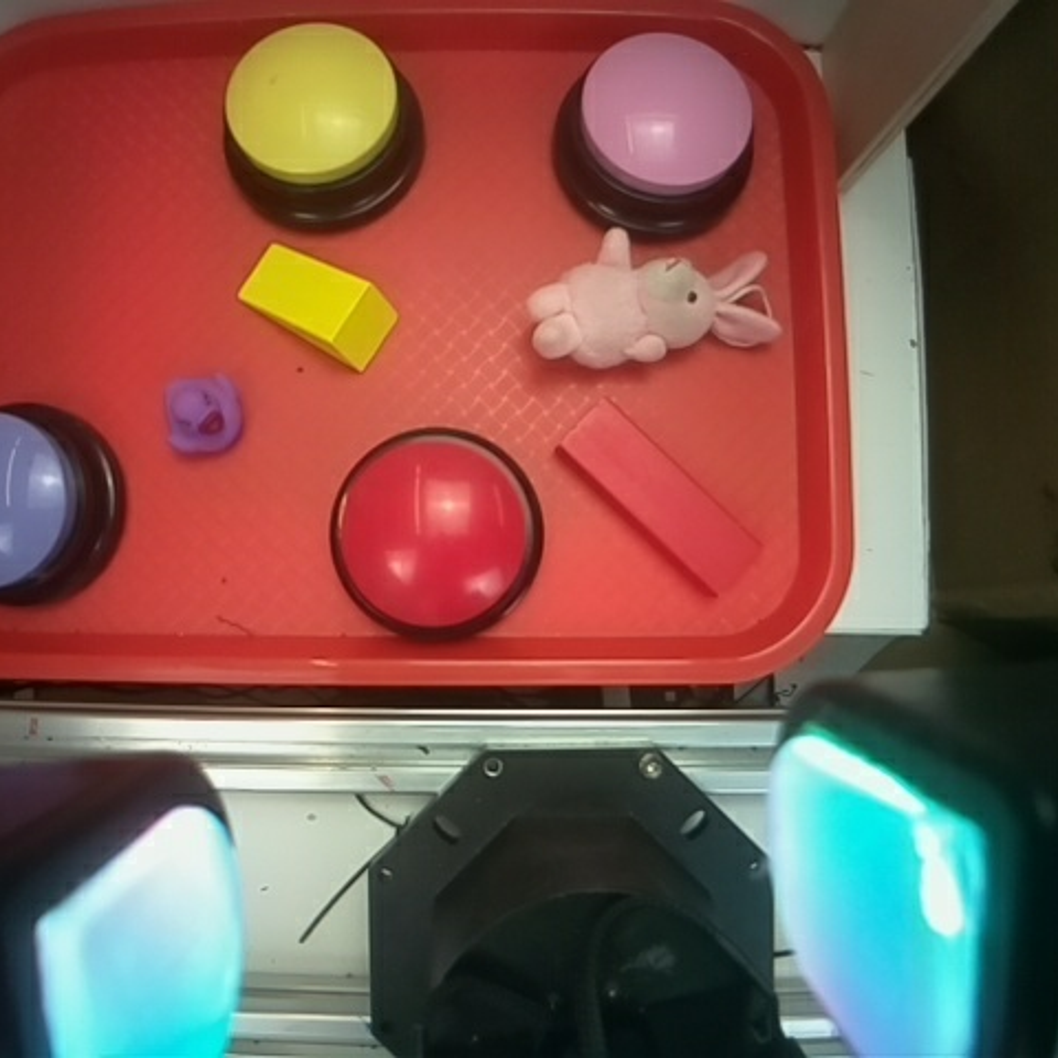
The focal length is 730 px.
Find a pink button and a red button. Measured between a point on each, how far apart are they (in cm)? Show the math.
Pink button: pixel (662, 122), depth ≈ 28.8 cm
Red button: pixel (435, 530), depth ≈ 27.9 cm
Gap in the image plane ≈ 18.9 cm
Depth gap = 28.8 - 27.9 = 0.9 cm
Total distance = sqrt(gap in the image plane^2 + depth gap^2) = sqrt(18.9^2 + 0.9^2) = 18.9 cm
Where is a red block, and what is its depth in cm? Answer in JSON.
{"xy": [662, 499], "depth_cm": 30.4}
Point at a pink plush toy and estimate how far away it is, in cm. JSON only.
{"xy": [635, 305], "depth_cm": 30.1}
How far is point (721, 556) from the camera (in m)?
0.30
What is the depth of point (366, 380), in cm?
31.7
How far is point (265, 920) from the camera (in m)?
0.30
